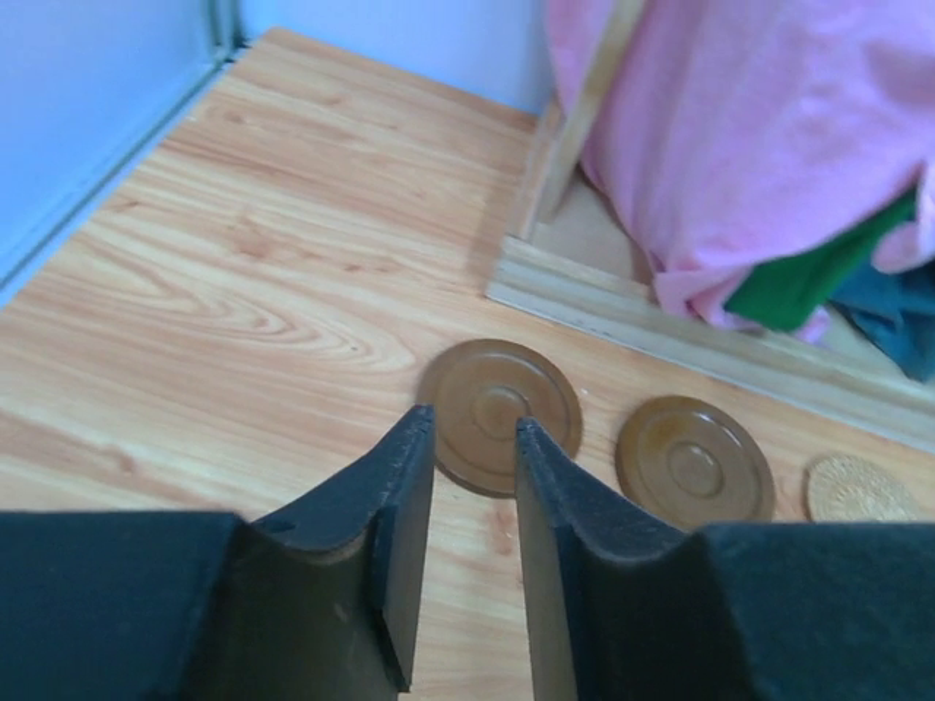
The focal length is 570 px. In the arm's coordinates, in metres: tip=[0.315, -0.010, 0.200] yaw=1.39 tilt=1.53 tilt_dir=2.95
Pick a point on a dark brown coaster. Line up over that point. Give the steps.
Dark brown coaster: pixel (690, 463)
Going straight down, the gripper lands at: (391, 603)
Offset right in the picture ≈ 0.186 m
Offset up in the picture ≈ 0.101 m
Picture right, in the arm's axes = (cos(yaw), sin(yaw)) = (cos(1.39), sin(1.39)) = (0.180, 0.984)
Picture up, in the arm's axes = (-sin(yaw), cos(yaw)) = (-0.984, 0.180)
Move = offset right × picture right + offset up × picture up = 0.186 × (0.180, 0.984) + 0.101 × (-0.984, 0.180) = (-0.066, 0.201) m
Goal = tip + move = (0.315, -0.010) + (-0.066, 0.201) = (0.249, 0.191) m
Distance to move = √((-0.066)² + 0.201²) = 0.212 m
Already lined up (within 0.02 m)? 0.212 ≥ 0.02, so no
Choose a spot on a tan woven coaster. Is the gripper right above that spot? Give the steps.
Tan woven coaster: pixel (849, 489)
Going straight down, the gripper lands at: (391, 603)
Offset right in the picture ≈ 0.311 m
Offset up in the picture ≈ 0.097 m
Picture right, in the arm's axes = (cos(yaw), sin(yaw)) = (cos(1.39), sin(1.39)) = (0.180, 0.984)
Picture up, in the arm's axes = (-sin(yaw), cos(yaw)) = (-0.984, 0.180)
Move = offset right × picture right + offset up × picture up = 0.311 × (0.180, 0.984) + 0.097 × (-0.984, 0.180) = (-0.039, 0.323) m
Goal = tip + move = (0.315, -0.010) + (-0.039, 0.323) = (0.276, 0.313) m
Distance to move = √((-0.039)² + 0.323²) = 0.325 m
Lined up (within 0.02 m)? 0.325 ≥ 0.02, so no
